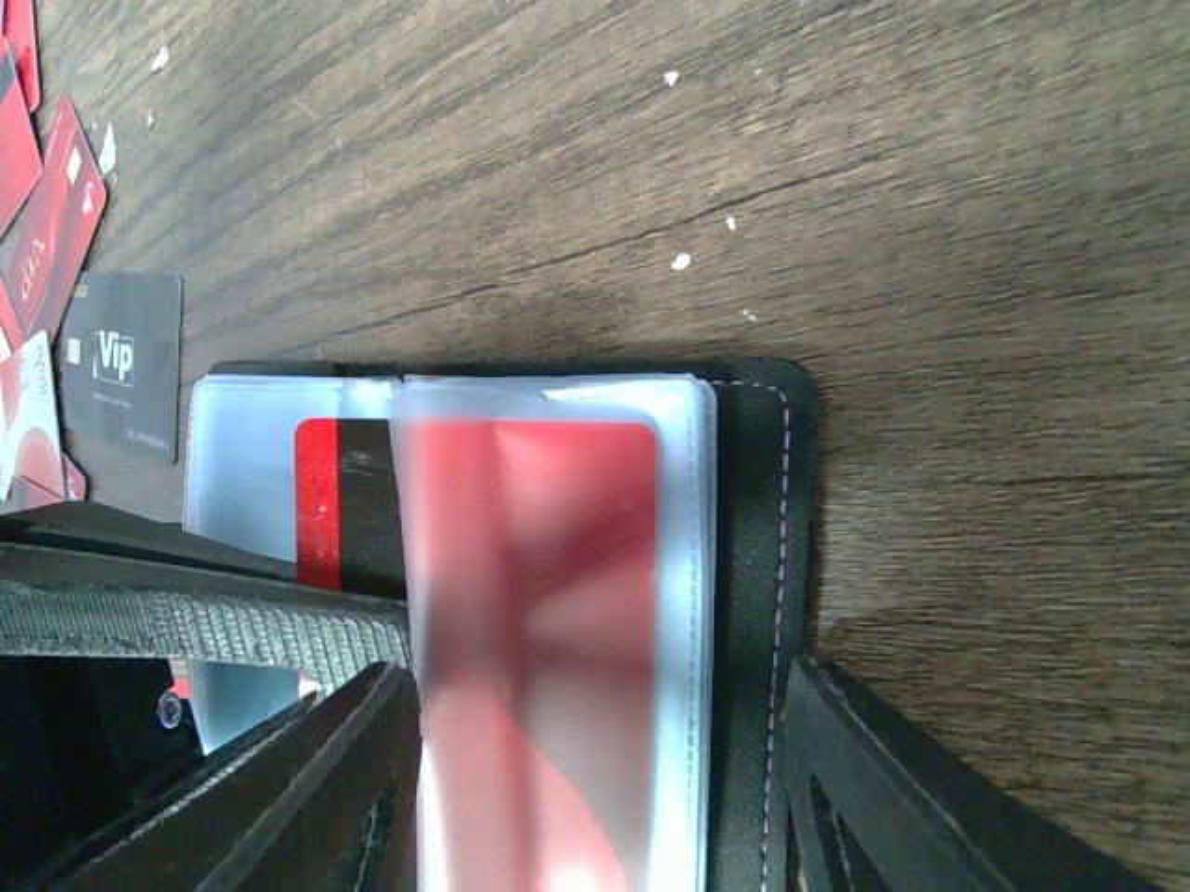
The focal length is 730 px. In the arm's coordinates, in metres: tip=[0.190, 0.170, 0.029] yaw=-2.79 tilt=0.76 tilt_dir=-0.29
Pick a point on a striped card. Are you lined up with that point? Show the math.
Striped card: at (320, 493)
Going straight down, the gripper lands at: (625, 696)
Gap right in the picture ≈ -0.044 m
Gap up in the picture ≈ 0.027 m
Picture right, in the arm's axes = (cos(yaw), sin(yaw)) = (cos(-2.79), sin(-2.79)) = (-0.939, -0.344)
Picture up, in the arm's axes = (-sin(yaw), cos(yaw)) = (0.344, -0.939)
Move = gap right × picture right + gap up × picture up = -0.044 × (-0.939, -0.344) + 0.027 × (0.344, -0.939) = (0.051, -0.010) m
Target = tip + move = (0.190, 0.170) + (0.051, -0.010) = (0.241, 0.160) m
Length of the move = √(0.051² + (-0.010)²) = 0.052 m
Lined up (within 0.02 m)? 0.052 ≥ 0.02, so no
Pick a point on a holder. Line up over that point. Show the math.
Holder: at (753, 558)
Going straight down, the gripper lands at: (625, 696)
Gap right in the picture ≈ 0.014 m
Gap up in the picture ≈ 0.019 m
Picture right, in the arm's axes = (cos(yaw), sin(yaw)) = (cos(-2.79), sin(-2.79)) = (-0.939, -0.344)
Picture up, in the arm's axes = (-sin(yaw), cos(yaw)) = (0.344, -0.939)
Move = gap right × picture right + gap up × picture up = 0.014 × (-0.939, -0.344) + 0.019 × (0.344, -0.939) = (-0.007, -0.023) m
Target = tip + move = (0.190, 0.170) + (-0.007, -0.023) = (0.183, 0.147) m
Length of the move = √((-0.007)² + (-0.023)²) = 0.024 m
Lined up before the move (within 0.02 m)? 0.024 ≥ 0.02, so no
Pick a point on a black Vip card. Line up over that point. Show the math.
Black Vip card: at (121, 363)
Going straight down, the gripper lands at: (625, 696)
Gap right in the picture ≈ -0.195 m
Gap up in the picture ≈ 0.059 m
Picture right, in the arm's axes = (cos(yaw), sin(yaw)) = (cos(-2.79), sin(-2.79)) = (-0.939, -0.344)
Picture up, in the arm's axes = (-sin(yaw), cos(yaw)) = (0.344, -0.939)
Move = gap right × picture right + gap up × picture up = -0.195 × (-0.939, -0.344) + 0.059 × (0.344, -0.939) = (0.203, 0.012) m
Target = tip + move = (0.190, 0.170) + (0.203, 0.012) = (0.393, 0.182) m
Length of the move = √(0.203² + 0.012²) = 0.203 m
Lined up before the move (within 0.02 m)? 0.203 ≥ 0.02, so no
